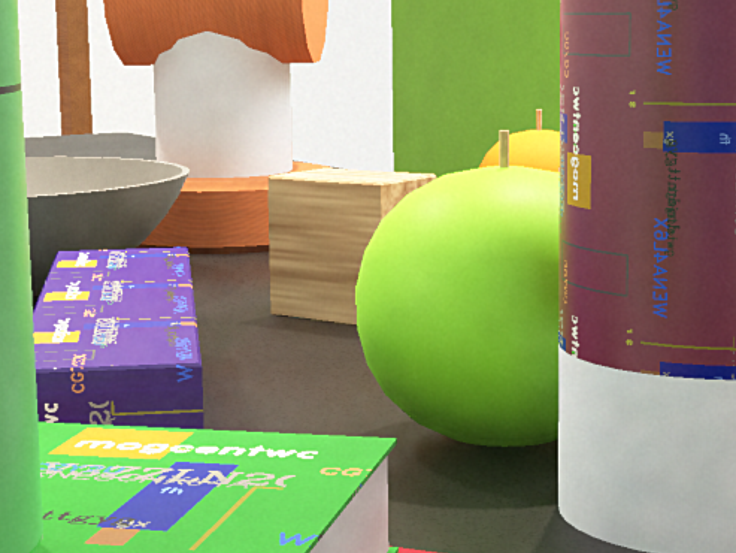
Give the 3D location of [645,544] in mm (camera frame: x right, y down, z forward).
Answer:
(61, 59, 374)

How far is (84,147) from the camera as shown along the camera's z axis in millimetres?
1455

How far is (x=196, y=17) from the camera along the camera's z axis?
822 millimetres

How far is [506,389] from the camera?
1.412 ft

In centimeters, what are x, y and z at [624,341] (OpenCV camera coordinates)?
(5.6, 1.4, 37.1)

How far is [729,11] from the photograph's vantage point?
0.35 meters

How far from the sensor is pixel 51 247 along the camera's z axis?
0.68 meters

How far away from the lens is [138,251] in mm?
580

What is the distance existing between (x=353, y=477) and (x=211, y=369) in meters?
0.27

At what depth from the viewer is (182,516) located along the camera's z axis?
28.0cm

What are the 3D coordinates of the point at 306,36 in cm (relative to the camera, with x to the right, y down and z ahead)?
(-3.0, -11.7, 82.8)

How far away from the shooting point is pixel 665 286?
14.28 inches

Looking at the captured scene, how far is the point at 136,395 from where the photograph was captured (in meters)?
0.40
